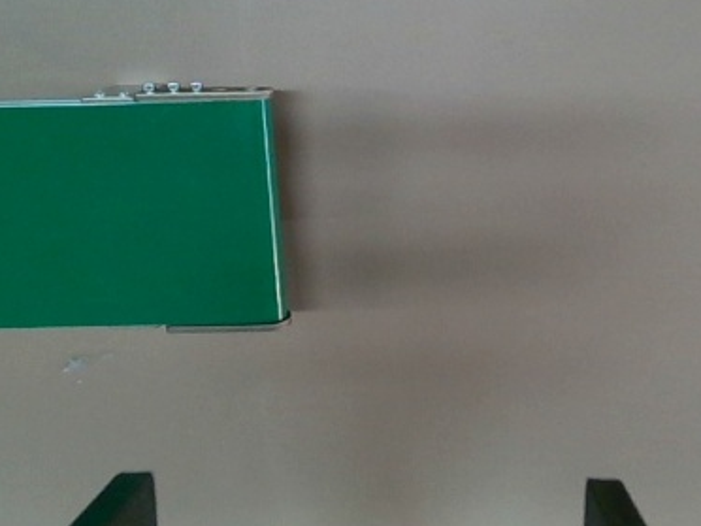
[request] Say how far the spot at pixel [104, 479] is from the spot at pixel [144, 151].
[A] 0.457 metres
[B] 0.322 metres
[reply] B
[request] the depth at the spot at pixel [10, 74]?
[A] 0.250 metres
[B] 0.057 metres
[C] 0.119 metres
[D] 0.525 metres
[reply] D
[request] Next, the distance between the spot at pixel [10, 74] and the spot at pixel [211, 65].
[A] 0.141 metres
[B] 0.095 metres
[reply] A
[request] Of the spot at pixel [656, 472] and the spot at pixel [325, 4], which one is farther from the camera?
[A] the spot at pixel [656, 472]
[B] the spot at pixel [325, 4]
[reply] A
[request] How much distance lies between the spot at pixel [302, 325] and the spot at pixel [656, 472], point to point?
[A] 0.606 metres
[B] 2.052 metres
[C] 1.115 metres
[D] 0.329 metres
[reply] D
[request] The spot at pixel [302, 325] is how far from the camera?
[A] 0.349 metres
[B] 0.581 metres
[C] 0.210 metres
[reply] B
